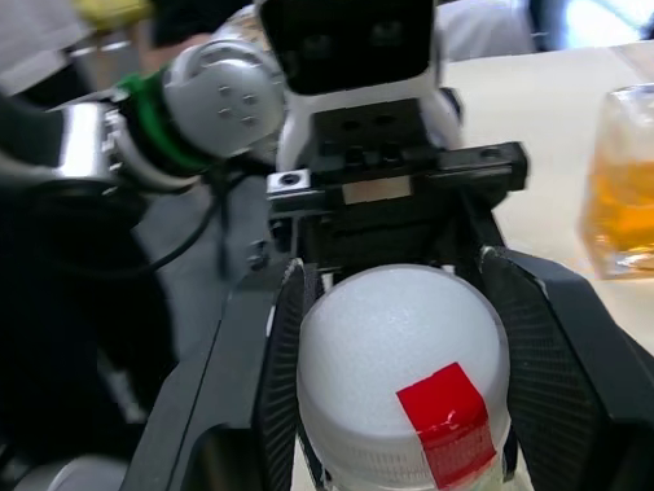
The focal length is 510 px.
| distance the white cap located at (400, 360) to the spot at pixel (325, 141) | 8.4 centimeters |
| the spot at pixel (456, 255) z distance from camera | 14.7 centimeters |
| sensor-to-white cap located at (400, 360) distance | 8.1 centimeters |
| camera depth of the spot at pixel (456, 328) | 8.4 centimeters |
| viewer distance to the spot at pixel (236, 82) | 23.0 centimeters |
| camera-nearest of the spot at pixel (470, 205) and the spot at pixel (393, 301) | the spot at pixel (393, 301) |
